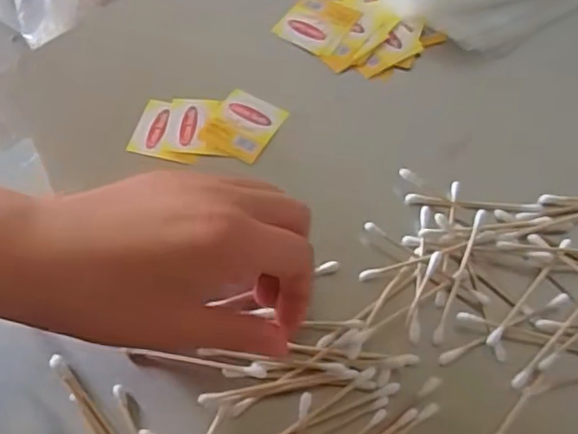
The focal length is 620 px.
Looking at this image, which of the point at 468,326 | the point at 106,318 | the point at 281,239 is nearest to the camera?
the point at 106,318

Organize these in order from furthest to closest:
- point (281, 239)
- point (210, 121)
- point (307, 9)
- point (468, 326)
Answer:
point (307, 9)
point (210, 121)
point (468, 326)
point (281, 239)

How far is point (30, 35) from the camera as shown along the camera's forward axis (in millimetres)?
919

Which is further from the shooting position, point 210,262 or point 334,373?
point 334,373

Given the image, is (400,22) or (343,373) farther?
(400,22)

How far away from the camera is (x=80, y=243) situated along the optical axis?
23.1cm

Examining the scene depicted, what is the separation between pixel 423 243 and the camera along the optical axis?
12.73 inches

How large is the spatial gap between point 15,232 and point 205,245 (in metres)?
0.071

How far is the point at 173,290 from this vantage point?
0.241 m

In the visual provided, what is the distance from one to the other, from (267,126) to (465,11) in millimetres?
147

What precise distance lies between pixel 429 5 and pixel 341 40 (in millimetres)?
58

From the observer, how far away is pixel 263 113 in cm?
37.0

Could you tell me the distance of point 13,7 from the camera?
91.0 centimetres

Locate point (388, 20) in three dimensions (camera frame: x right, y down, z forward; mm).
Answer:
(64, -127, 401)

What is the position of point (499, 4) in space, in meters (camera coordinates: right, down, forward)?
(0.134, -0.135, 0.396)

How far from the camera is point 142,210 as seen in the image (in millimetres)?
243

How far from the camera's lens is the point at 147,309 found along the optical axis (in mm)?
240

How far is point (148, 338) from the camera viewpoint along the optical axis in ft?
0.811

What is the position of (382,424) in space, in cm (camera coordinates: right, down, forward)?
(4.3, 9.6, 28.6)

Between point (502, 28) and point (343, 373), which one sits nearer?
point (343, 373)

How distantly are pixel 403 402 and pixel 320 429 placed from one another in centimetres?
4.1

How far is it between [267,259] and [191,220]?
40 millimetres

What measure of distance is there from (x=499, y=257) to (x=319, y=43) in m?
0.174
